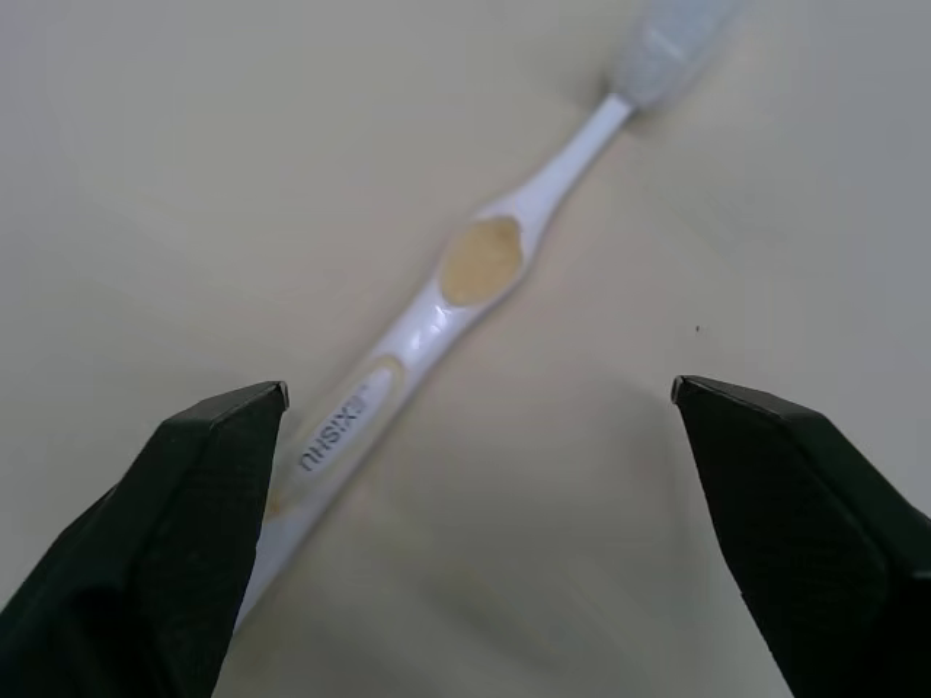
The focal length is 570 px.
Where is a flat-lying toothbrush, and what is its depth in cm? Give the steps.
Position in the image: (453, 298)
Edge pixels: (436, 269), (488, 312)
Apparent size = √((488 - 436)² + (312 - 269)²) = 67 px
True size ≈ 1.4 cm
Depth = focal length · true size / apparent size = 570 · 1.4 / 67 = 11.9 cm
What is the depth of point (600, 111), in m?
0.123
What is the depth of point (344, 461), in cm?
10.6
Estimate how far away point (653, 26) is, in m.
0.127
